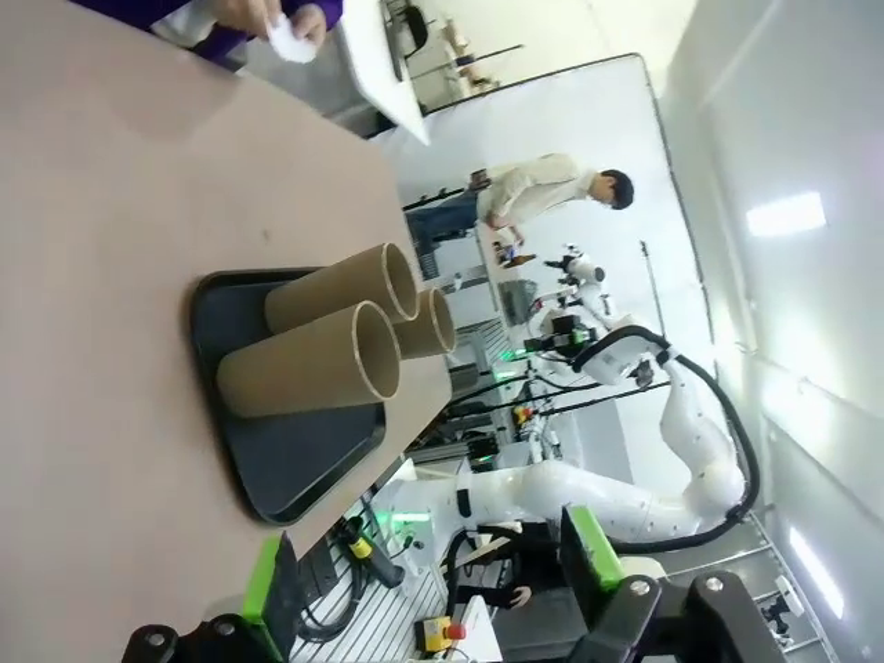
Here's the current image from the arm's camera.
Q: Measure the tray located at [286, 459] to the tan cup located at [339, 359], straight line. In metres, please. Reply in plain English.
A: The segment joining the tray located at [286, 459] and the tan cup located at [339, 359] has a length of 0.205 metres.
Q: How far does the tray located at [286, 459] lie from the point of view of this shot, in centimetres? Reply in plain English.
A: The distance from the camera to the tray located at [286, 459] is 52.2 centimetres.
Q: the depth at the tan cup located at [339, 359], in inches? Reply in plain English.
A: Relative to the camera, the tan cup located at [339, 359] sits at a depth of 14.8 inches.
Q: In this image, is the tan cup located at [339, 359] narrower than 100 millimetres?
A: yep
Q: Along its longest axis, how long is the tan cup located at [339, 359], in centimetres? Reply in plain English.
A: The length of the tan cup located at [339, 359] is about 16.7 centimetres.
